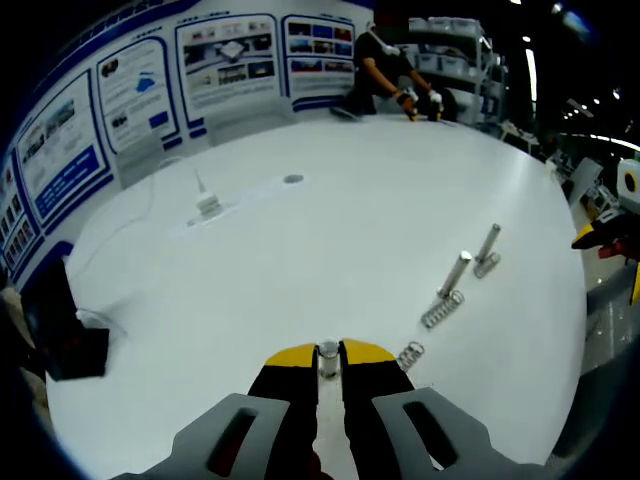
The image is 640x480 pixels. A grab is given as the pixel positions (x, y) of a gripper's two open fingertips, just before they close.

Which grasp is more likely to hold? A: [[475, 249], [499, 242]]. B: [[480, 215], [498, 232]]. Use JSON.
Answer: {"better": "A", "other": "misses"}

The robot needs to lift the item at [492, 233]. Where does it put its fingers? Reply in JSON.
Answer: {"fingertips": [[477, 230], [505, 259]]}

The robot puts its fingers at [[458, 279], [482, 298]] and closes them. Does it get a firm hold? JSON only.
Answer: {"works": false, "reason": "finger_hits_object"}

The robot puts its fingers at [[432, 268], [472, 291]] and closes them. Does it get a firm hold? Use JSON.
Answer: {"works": true}

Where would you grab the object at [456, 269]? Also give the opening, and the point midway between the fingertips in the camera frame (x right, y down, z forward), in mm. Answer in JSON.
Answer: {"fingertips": [[439, 270], [464, 289]], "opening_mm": 32, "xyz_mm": [123, 34, 175]}

